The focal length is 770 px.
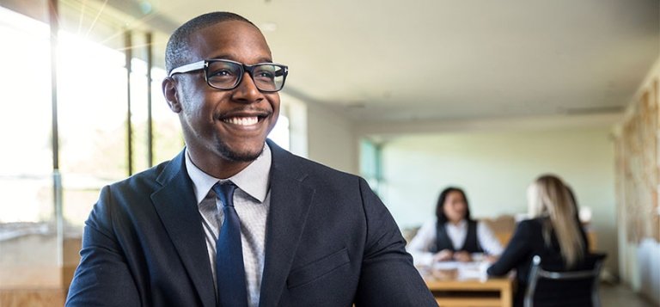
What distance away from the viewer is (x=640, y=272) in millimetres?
9383

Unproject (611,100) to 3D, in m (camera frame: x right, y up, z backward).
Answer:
(3.78, 0.72, -10.41)

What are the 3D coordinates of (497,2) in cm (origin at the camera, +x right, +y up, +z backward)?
(111, 100, -513)

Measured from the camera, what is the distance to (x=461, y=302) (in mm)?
4344

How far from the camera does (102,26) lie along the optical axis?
142cm

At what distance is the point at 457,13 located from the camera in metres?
5.38

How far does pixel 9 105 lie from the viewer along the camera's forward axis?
2.03m

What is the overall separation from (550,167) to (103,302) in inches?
539

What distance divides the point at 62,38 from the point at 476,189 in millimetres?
13335

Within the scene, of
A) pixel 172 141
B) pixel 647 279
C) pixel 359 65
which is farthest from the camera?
pixel 647 279

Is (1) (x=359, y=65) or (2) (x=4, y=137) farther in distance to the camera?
(1) (x=359, y=65)

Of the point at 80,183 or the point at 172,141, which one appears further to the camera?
the point at 80,183

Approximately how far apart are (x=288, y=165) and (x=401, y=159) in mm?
14063

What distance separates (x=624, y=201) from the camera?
11.5 m

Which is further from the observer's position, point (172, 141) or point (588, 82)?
point (588, 82)

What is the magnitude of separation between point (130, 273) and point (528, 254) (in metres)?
3.65

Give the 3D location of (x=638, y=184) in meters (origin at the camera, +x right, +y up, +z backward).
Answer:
(3.63, -0.36, -9.12)

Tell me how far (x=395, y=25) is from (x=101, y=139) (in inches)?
144

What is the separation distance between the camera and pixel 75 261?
2051mm

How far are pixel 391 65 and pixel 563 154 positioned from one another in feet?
26.6

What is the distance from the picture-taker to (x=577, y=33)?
626cm

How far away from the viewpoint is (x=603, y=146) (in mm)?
13602

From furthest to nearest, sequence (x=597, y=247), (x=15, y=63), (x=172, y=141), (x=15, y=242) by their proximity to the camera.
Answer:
(x=597, y=247) → (x=15, y=242) → (x=15, y=63) → (x=172, y=141)
